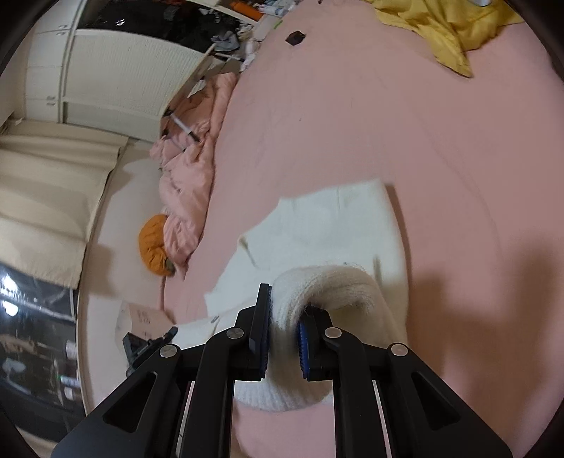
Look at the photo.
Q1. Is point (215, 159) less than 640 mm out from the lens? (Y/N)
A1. N

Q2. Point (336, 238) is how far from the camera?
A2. 262 mm

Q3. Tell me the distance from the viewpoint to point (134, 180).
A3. 1359 mm

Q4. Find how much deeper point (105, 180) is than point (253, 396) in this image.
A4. 1068 mm

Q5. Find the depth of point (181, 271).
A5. 878 mm

